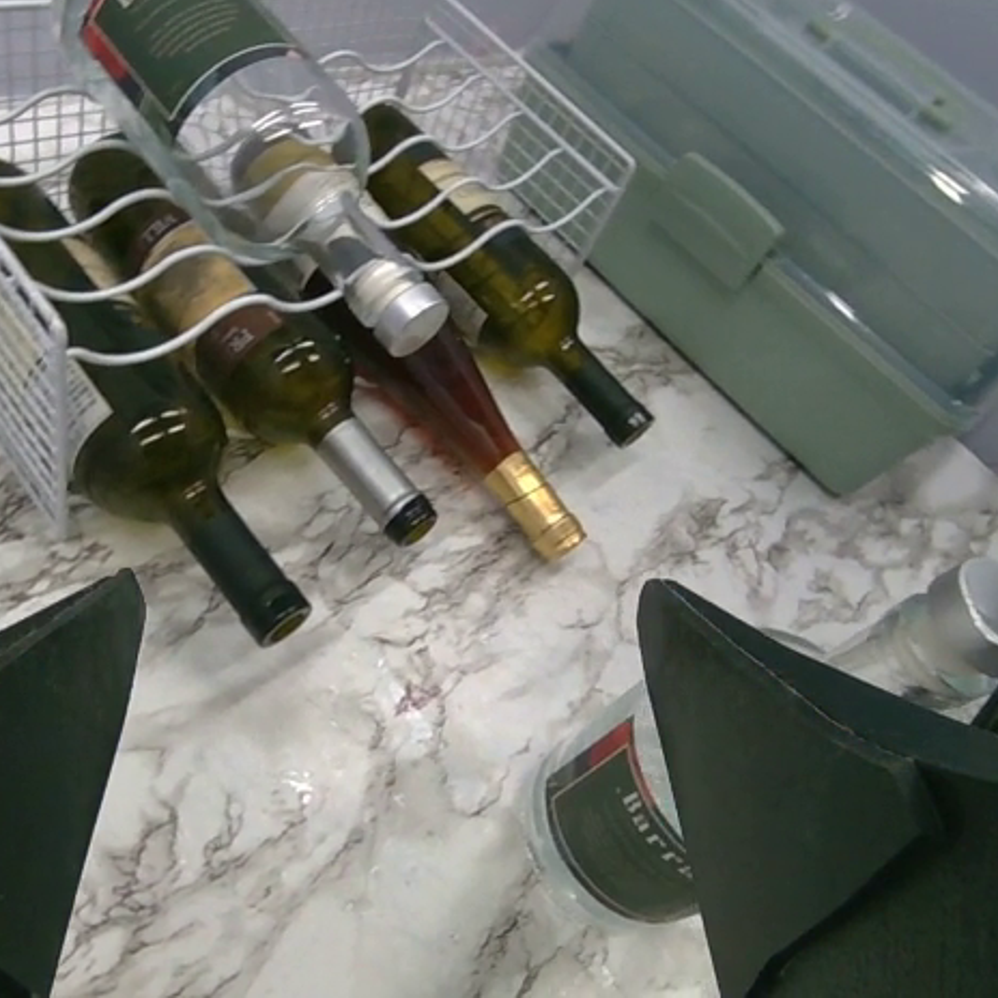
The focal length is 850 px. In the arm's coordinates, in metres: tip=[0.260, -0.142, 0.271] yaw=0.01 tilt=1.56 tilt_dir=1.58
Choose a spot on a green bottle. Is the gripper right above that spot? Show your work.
Green bottle: pixel (149, 461)
Spot straight below the gripper: (217, 923)
Offset right in the picture ≈ -0.065 m
Offset up in the picture ≈ 0.169 m
Picture right, in the arm's axes = (cos(yaw), sin(yaw)) = (cos(0.01), sin(0.01)) = (1.000, 0.010)
Picture up, in the arm's axes = (-sin(yaw), cos(yaw)) = (-0.010, 1.000)
Move = offset right * picture right + offset up * picture up = -0.065 * (1.000, 0.010) + 0.169 * (-0.010, 1.000) = (-0.067, 0.168) m
Goal = tip + move = (0.260, -0.142) + (-0.067, 0.168) = (0.193, 0.026) m
Distance to move = sqrt((-0.067)^2 + 0.168^2) = 0.181 m
Lined up (within 0.02 m)? 0.181 >= 0.02, so no
